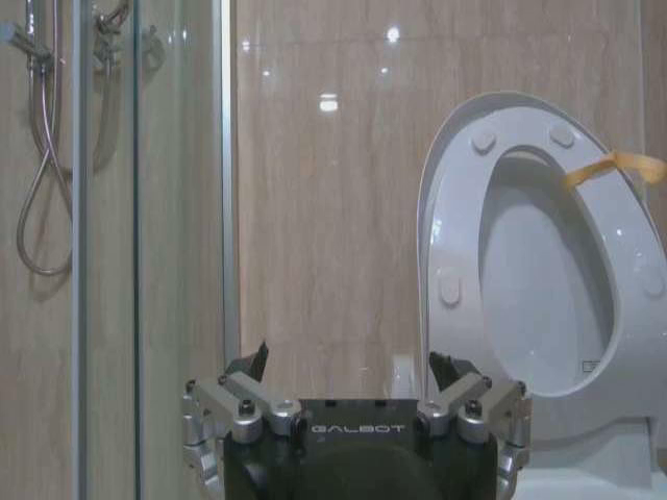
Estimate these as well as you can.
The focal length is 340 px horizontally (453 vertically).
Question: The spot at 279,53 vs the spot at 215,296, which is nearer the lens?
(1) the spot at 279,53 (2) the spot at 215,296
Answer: (2) the spot at 215,296

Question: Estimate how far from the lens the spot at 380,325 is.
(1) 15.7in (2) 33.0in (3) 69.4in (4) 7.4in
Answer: (2) 33.0in

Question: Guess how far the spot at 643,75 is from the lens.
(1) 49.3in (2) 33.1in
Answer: (2) 33.1in

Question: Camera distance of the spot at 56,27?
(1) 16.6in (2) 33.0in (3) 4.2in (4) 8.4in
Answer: (2) 33.0in

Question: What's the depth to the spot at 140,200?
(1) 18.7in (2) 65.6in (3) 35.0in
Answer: (1) 18.7in

